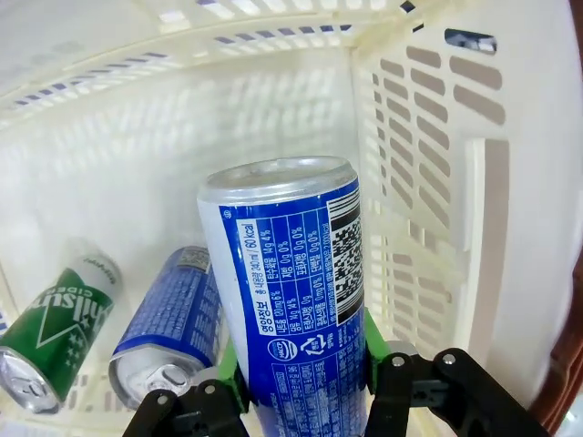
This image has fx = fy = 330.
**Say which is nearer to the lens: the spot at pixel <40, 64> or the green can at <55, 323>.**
The spot at pixel <40, 64>

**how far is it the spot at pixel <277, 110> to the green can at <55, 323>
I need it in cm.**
Approximately 20.1 centimetres

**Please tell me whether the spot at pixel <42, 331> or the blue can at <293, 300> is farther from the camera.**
The spot at pixel <42, 331>

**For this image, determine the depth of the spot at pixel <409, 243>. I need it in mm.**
Approximately 181 millimetres

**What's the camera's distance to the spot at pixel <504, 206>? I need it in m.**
Approximately 0.095 metres

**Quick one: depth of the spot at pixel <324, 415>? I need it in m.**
Approximately 0.105 metres

